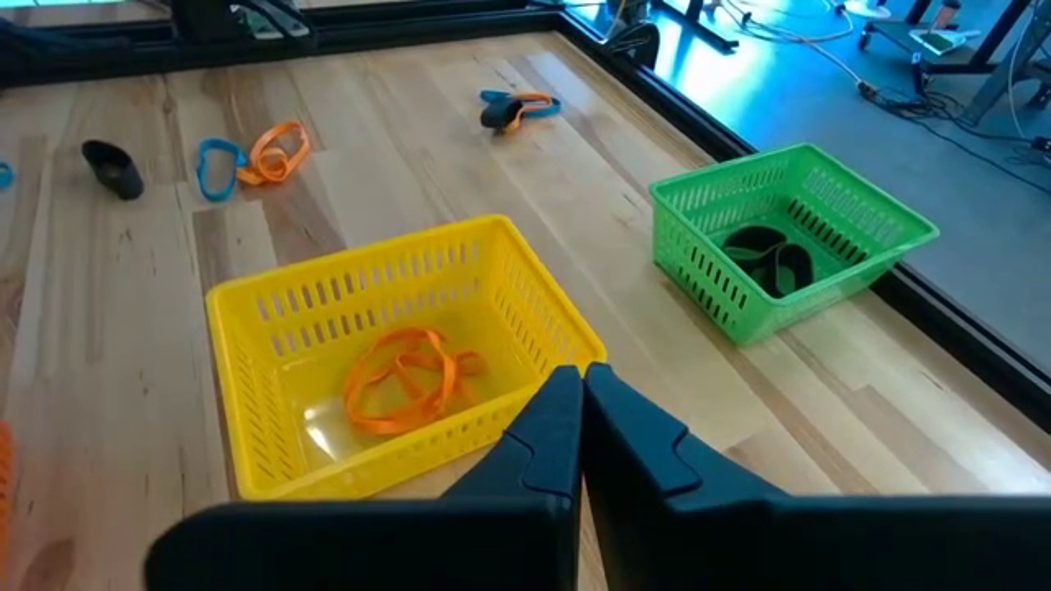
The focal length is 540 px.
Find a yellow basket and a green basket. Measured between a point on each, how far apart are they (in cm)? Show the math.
Yellow basket: pixel (457, 279), depth ≈ 30.6 cm
Green basket: pixel (785, 189), depth ≈ 40.2 cm
Gap across the image ≈ 24.4 cm
Depth gap = 40.2 − 30.6 = 9.6 cm
Total distance = √(gap across the image² + depth gap²) = √(24.4² + 9.6²) = 26.2 cm
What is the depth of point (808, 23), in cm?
325.6
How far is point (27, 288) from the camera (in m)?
0.303
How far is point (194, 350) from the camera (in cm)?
28.4
